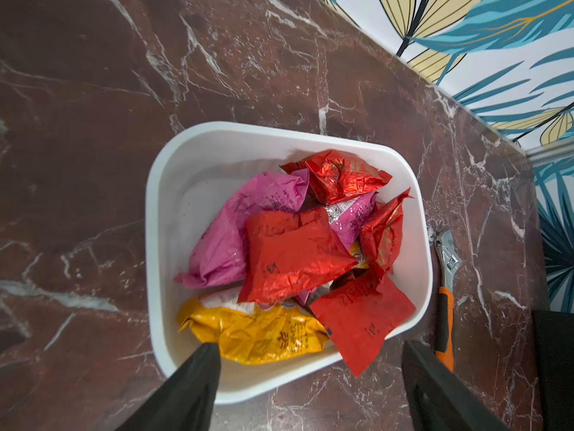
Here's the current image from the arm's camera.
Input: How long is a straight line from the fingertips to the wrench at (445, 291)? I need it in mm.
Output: 320 mm
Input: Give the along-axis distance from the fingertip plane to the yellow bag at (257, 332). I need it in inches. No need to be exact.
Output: 2 in
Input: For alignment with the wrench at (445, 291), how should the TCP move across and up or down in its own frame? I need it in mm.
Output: Right: 194 mm, then down: 159 mm
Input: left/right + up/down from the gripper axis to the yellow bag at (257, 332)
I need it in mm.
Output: Left: 36 mm, then down: 55 mm
